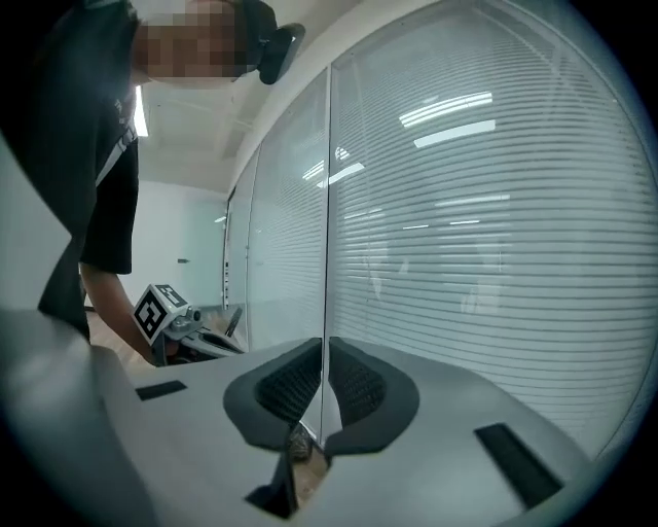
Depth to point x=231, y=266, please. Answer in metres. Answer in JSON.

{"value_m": 2.108}

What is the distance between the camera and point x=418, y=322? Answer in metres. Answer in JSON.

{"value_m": 0.378}

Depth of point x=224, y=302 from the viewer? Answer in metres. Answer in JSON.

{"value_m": 2.940}

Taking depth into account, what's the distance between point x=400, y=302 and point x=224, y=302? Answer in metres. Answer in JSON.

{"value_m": 3.598}

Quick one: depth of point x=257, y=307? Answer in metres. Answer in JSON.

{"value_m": 1.227}

